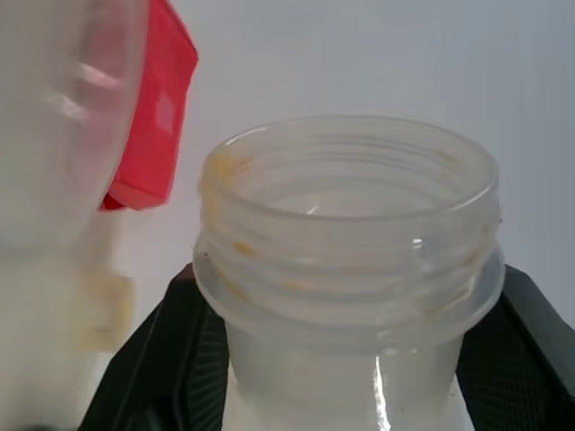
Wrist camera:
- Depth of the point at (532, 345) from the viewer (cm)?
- 6.4 centimetres
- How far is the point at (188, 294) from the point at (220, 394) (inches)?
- 0.7 inches
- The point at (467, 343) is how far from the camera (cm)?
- 7.8 centimetres
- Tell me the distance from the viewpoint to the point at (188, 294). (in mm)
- 70 millimetres
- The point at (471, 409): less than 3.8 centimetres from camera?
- no
